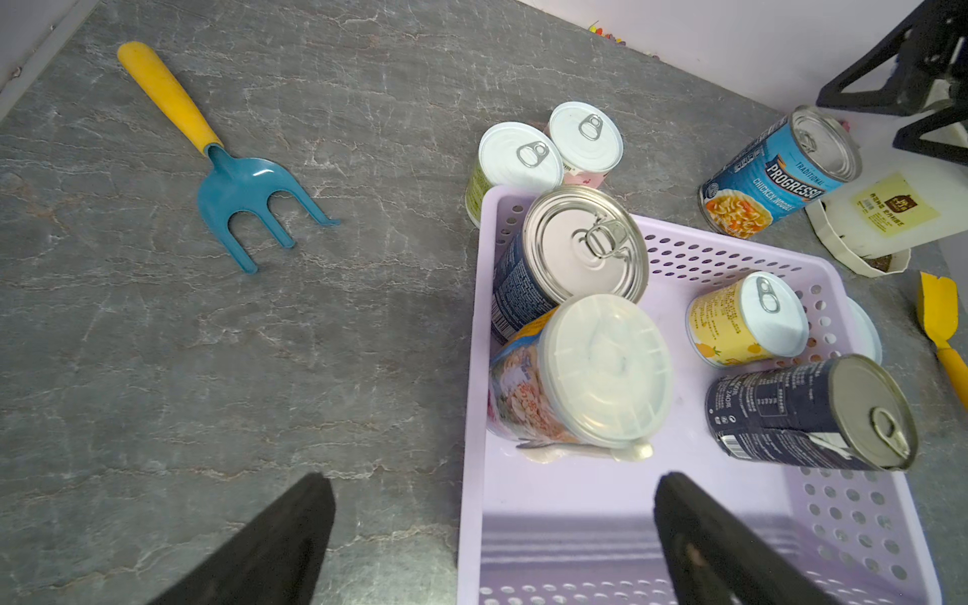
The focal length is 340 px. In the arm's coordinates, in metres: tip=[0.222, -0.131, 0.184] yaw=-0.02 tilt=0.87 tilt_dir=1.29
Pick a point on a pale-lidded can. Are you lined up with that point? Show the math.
Pale-lidded can: at (519, 158)
Going straight down, the gripper lands at: (420, 457)
Gap right in the image ≈ 0.061 m
Gap up in the image ≈ 0.217 m
Image right, in the arm's axes = (cos(yaw), sin(yaw)) = (cos(-0.02), sin(-0.02)) = (1.000, -0.020)
Image up, in the arm's axes = (-sin(yaw), cos(yaw)) = (0.020, 1.000)
Move = gap right × image right + gap up × image up = 0.061 × (1.000, -0.020) + 0.217 × (0.020, 1.000) = (0.065, 0.216) m
Goal = tip + move = (0.222, -0.131) + (0.065, 0.216) = (0.287, 0.085) m
Length of the move = √(0.065² + 0.216²) = 0.226 m
Lined up (within 0.02 m)? 0.226 ≥ 0.02, so no
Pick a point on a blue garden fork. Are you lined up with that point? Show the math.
Blue garden fork: at (240, 183)
Going straight down, the gripper lands at: (420, 457)
Gap right in the image ≈ -0.156 m
Gap up in the image ≈ 0.189 m
Image right, in the arm's axes = (cos(yaw), sin(yaw)) = (cos(-0.02), sin(-0.02)) = (1.000, -0.020)
Image up, in the arm's axes = (-sin(yaw), cos(yaw)) = (0.020, 1.000)
Move = gap right × image right + gap up × image up = -0.156 × (1.000, -0.020) + 0.189 × (0.020, 1.000) = (-0.152, 0.192) m
Goal = tip + move = (0.222, -0.131) + (-0.152, 0.192) = (0.070, 0.061) m
Length of the move = √((-0.152)² + 0.192²) = 0.245 m
Lined up (within 0.02 m)? 0.245 ≥ 0.02, so no
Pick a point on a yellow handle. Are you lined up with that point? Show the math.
Yellow handle: at (139, 59)
Going straight down, the gripper lands at: (420, 457)
Gap right in the image ≈ -0.241 m
Gap up in the image ≈ 0.273 m
Image right, in the arm's axes = (cos(yaw), sin(yaw)) = (cos(-0.02), sin(-0.02)) = (1.000, -0.020)
Image up, in the arm's axes = (-sin(yaw), cos(yaw)) = (0.020, 1.000)
Move = gap right × image right + gap up × image up = -0.241 × (1.000, -0.020) + 0.273 × (0.020, 1.000) = (-0.236, 0.278) m
Goal = tip + move = (0.222, -0.131) + (-0.236, 0.278) = (-0.014, 0.147) m
Length of the move = √((-0.236)² + 0.278²) = 0.365 m
Lined up (within 0.02 m)? 0.365 ≥ 0.02, so no
